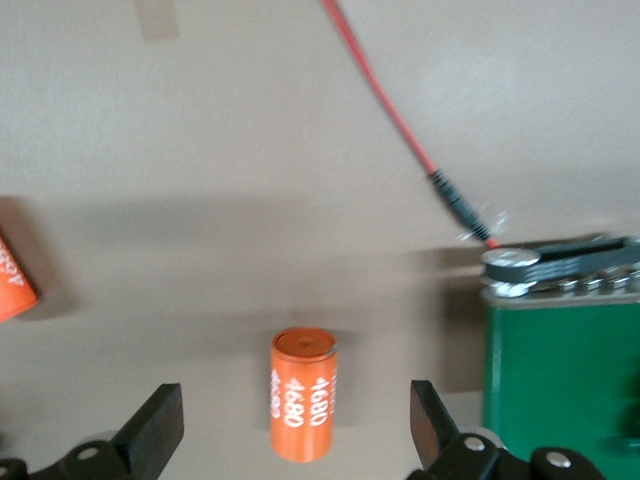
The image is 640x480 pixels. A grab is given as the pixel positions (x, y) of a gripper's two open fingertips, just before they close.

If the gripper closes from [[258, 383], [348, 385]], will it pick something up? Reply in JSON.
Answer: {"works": true}

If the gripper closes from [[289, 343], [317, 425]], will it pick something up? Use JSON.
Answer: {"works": false, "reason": "too_narrow"}

